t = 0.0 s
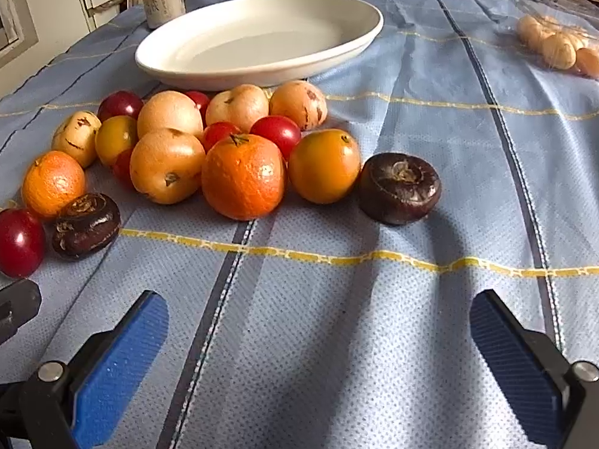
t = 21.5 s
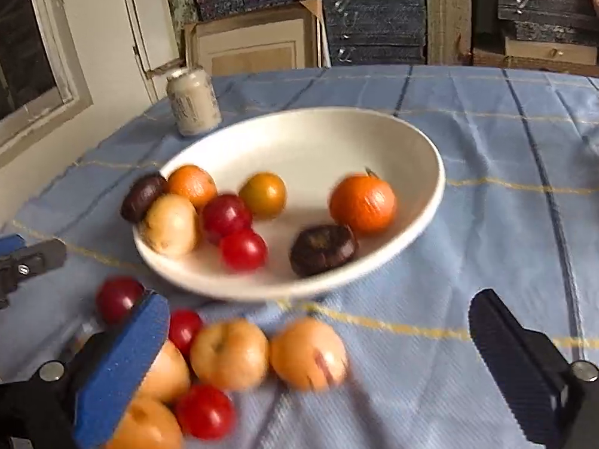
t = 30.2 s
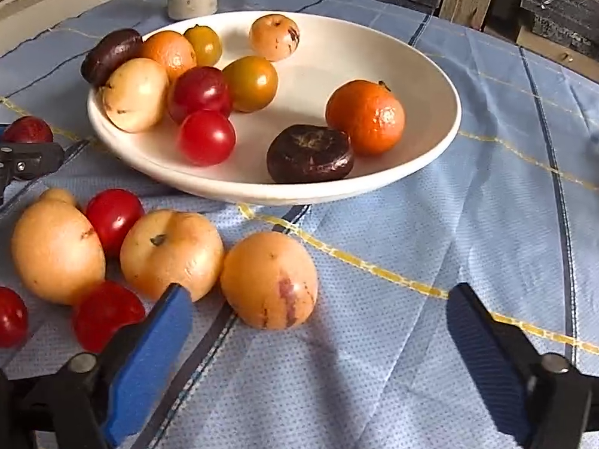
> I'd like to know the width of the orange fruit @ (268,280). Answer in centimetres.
about 3.6 cm
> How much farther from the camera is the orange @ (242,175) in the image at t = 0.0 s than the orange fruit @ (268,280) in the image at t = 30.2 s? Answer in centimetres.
4.4 cm
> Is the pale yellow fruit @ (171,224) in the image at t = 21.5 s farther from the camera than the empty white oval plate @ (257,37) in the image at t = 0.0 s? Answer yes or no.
no
